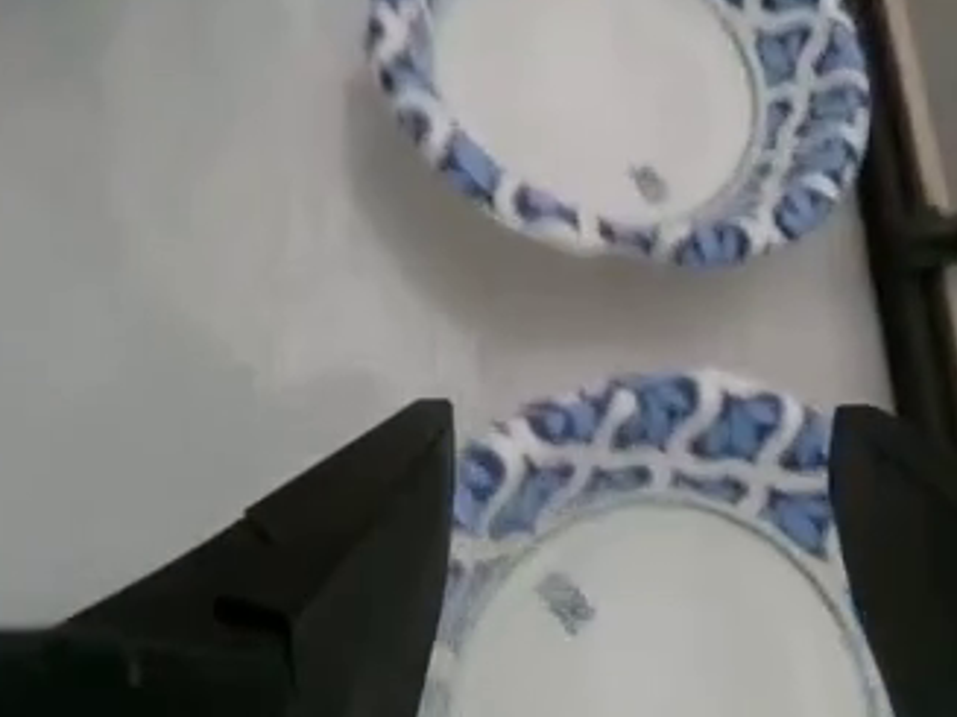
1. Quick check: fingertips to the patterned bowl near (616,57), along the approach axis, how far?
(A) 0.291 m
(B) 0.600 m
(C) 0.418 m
(A) 0.291 m
